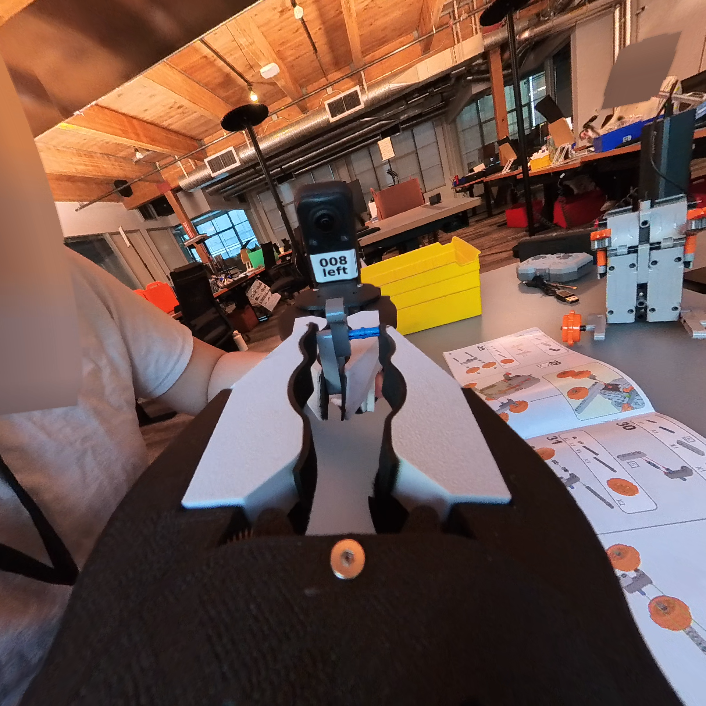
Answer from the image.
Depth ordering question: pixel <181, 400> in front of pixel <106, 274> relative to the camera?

no

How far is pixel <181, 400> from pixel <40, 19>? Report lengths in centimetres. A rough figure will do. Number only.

369

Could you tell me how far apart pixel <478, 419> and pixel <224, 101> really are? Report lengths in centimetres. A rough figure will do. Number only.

669

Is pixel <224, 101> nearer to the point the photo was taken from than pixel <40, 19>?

no

